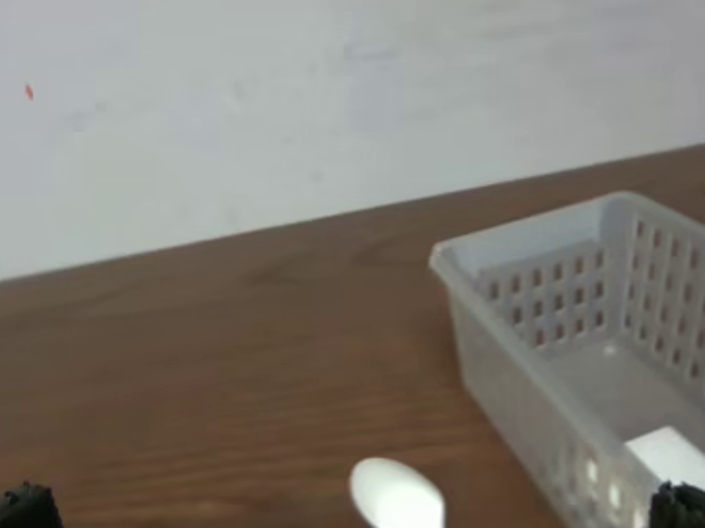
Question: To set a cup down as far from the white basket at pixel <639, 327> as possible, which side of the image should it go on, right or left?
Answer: Left.

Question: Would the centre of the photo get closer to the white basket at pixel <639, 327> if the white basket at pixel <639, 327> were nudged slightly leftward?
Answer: Yes.

